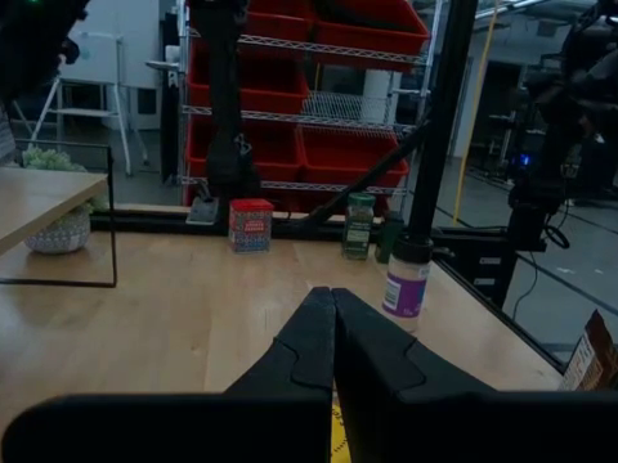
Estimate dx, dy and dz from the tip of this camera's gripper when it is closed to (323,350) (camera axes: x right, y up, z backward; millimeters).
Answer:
(-4, 0, 38)

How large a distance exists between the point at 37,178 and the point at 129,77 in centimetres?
454.7

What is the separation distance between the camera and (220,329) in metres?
0.463

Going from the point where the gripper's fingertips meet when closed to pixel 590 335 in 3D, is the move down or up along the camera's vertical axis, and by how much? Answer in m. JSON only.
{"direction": "down", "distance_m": 0.055}

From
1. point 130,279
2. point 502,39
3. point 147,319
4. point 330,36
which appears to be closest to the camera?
point 147,319

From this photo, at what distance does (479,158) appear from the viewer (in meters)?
4.666

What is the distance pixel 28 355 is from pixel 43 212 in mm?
150

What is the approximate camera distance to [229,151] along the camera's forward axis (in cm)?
70.0

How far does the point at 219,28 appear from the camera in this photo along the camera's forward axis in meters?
0.603

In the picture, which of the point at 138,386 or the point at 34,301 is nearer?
the point at 138,386

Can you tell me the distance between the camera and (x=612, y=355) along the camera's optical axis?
27.2 centimetres

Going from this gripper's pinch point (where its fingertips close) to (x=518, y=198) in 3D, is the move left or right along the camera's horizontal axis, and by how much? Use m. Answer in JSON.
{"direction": "right", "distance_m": 0.419}

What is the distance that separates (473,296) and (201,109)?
5.346 feet

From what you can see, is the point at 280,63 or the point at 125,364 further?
the point at 280,63

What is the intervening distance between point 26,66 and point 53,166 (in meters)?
0.235

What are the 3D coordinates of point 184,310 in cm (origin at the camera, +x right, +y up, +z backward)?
(-15.0, -9.5, -49.5)

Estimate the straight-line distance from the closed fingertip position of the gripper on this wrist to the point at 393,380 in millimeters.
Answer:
48

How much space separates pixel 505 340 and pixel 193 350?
367 mm

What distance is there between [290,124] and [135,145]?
3.193 m

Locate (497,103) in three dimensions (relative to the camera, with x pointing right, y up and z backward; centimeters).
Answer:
(214.3, 145.7, -480.3)

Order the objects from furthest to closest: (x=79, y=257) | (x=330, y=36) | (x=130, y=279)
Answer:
(x=330, y=36) > (x=79, y=257) > (x=130, y=279)

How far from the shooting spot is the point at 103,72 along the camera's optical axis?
4.317m

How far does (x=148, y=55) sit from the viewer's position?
4374mm

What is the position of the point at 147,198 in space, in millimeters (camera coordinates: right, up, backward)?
(-1344, 272, -3420)

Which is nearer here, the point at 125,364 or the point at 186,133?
the point at 125,364

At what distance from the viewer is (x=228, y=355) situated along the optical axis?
0.421m

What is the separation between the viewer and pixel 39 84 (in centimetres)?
41.3
